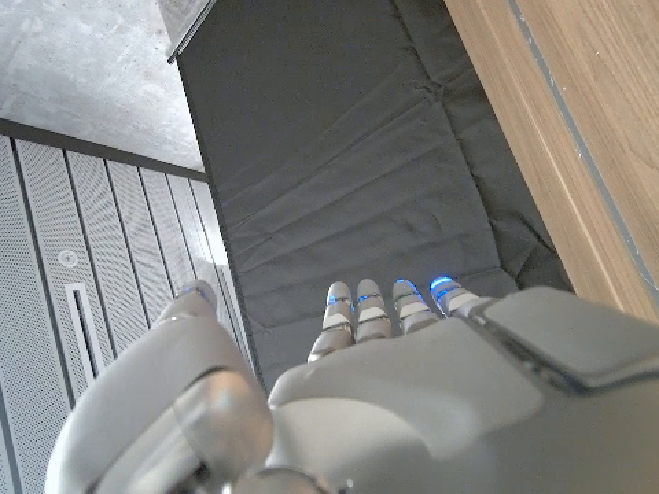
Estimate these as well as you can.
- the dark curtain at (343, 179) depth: 88.6 centimetres
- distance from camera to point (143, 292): 147.2 centimetres
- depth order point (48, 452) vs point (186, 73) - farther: point (186, 73)
